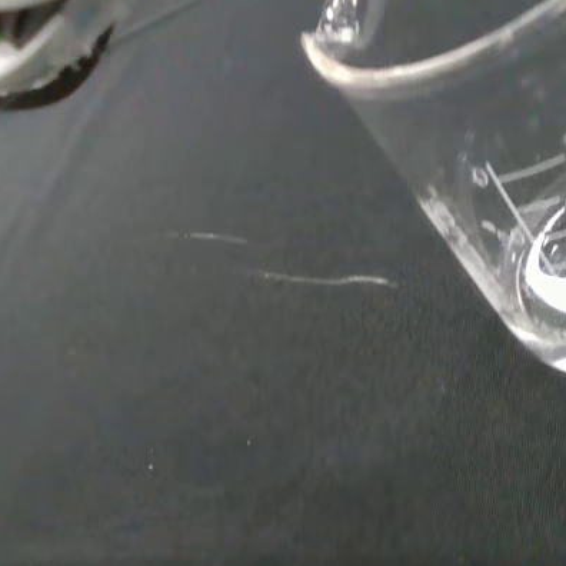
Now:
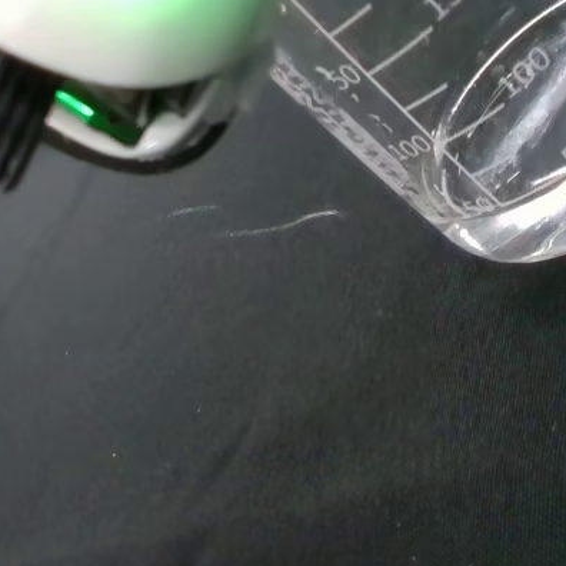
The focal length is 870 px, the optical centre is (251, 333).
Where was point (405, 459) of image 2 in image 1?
[482, 527]
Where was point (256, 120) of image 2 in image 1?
[281, 162]
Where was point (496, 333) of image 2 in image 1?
[565, 433]
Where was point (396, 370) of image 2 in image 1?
[466, 446]
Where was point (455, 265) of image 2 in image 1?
[517, 362]
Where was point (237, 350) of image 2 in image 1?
[288, 392]
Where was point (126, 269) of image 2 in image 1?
[136, 279]
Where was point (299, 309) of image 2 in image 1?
[354, 366]
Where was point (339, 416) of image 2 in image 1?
[410, 477]
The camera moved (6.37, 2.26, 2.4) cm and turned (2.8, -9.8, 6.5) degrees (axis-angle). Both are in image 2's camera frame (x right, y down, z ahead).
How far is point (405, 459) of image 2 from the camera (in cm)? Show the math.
Same point in image 1: (482, 527)
Lens distortion: small
With the camera's turn undone = (482, 527) rotated by (-2.8, 9.8, -6.5) degrees = (680, 548)
Disparity in x = 680 − 405 = 275 px
Pixels from centre = 680 − 251 = 429 px
Depth = (focal length × move right − pixels from centre × move ahead) ÷ disparity = (870 × 6.37 − 429 × 2.4) ÷ 275 = (5541.9 − 1029.6) ÷ 275 = 4512.3 ÷ 275 = 16.4 cm
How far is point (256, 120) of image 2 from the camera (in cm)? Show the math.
Same point in image 1: (281, 162)
Lens distortion: small
With the camera's turn undone = (281, 162) rotated by (-2.8, 9.8, -6.5) degrees = (414, 192)
Disparity in x = 414 − 256 = 158 px
Pixels from centre = 414 − 251 = 163 px
Depth = (focal length × move right − pixels from centre × move ahead) ÷ disparity = (870 × 6.37 − 163 × 2.4) ÷ 158 = (5541.9 − 391.2) ÷ 158 = 5150.7 ÷ 158 = 32.6 cm
